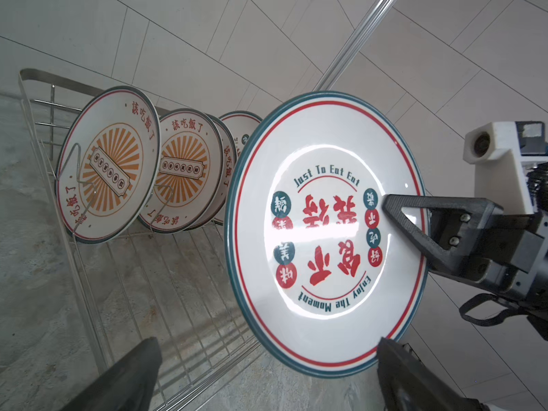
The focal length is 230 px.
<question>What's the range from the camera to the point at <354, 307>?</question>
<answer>19.0 centimeters</answer>
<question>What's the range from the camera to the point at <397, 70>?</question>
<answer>68.7 centimeters</answer>
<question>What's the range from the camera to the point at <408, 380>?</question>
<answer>7.4 centimeters</answer>
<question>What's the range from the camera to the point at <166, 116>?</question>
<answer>36.8 centimeters</answer>
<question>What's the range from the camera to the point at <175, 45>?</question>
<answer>48.7 centimeters</answer>
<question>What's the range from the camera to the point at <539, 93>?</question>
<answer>53.0 centimeters</answer>
